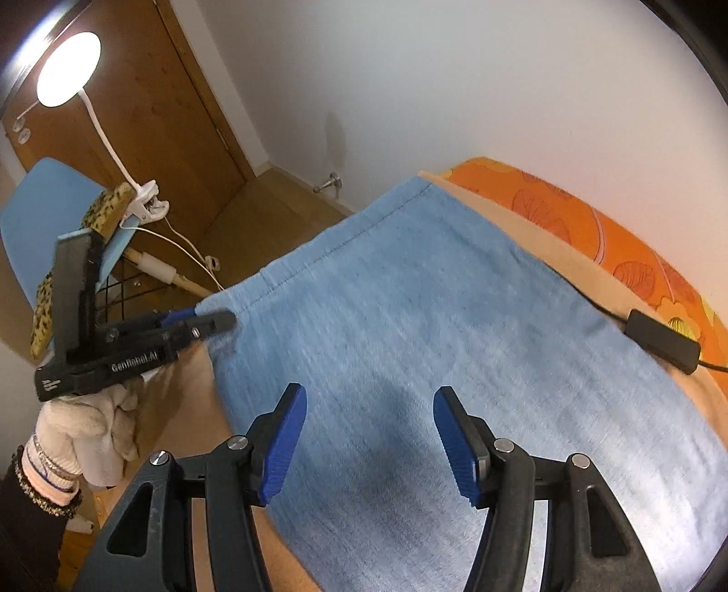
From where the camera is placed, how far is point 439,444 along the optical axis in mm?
134

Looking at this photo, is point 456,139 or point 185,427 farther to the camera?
point 456,139

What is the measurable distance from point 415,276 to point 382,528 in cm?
16.1

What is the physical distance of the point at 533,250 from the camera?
18.7 cm

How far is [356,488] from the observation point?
0.418 ft

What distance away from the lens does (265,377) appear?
0.572ft

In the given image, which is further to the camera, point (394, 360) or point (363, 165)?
point (363, 165)

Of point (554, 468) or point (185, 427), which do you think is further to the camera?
point (185, 427)

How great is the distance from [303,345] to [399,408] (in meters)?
0.076

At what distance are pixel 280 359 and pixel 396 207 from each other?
16.3 cm

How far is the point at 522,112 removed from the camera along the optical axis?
0.668 feet

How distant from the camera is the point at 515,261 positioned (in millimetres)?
179

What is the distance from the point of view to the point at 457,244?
201 mm

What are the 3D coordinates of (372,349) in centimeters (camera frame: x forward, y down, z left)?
(17.3, 2.2, -0.5)

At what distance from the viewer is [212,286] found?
2.652 feet

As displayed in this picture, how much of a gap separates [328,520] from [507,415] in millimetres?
111

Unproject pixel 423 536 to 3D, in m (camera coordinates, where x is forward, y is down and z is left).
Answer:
(0.110, 0.116, -0.031)

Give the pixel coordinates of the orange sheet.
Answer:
[605, 232]
